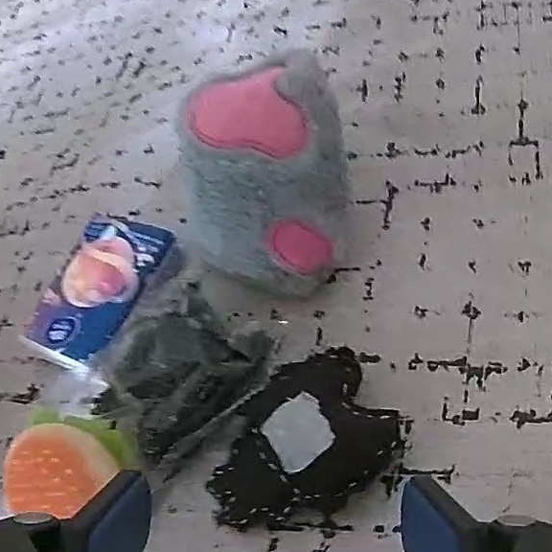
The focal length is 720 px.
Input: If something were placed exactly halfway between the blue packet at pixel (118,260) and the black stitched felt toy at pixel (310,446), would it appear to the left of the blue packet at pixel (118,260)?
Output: no
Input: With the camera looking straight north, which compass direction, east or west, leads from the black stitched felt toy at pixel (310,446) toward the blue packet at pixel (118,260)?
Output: west
